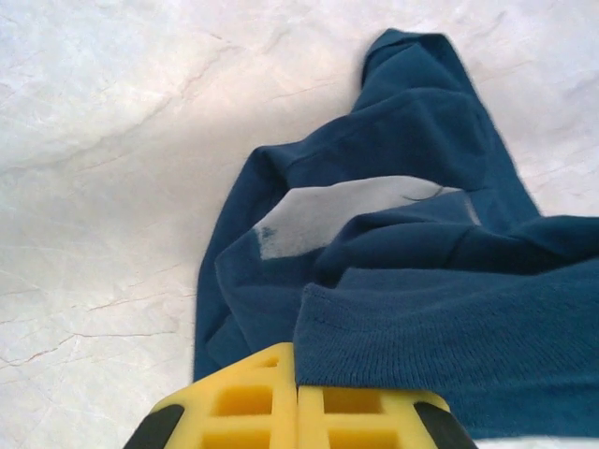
Prompt: depth from camera for pixel x=361, y=47
Response: Approximately 357 millimetres.

Prompt: From the camera's point of view, how much farther is pixel x=281, y=67 than pixel x=430, y=350?
Response: Approximately 251 millimetres.

Prompt: ok so pixel x=400, y=378 and pixel x=170, y=194, which one is further away from the camera in this shot
Response: Pixel x=170, y=194.

Prompt: Depth of pixel x=117, y=43 minus depth of pixel x=562, y=373?
Response: Approximately 218 millimetres.

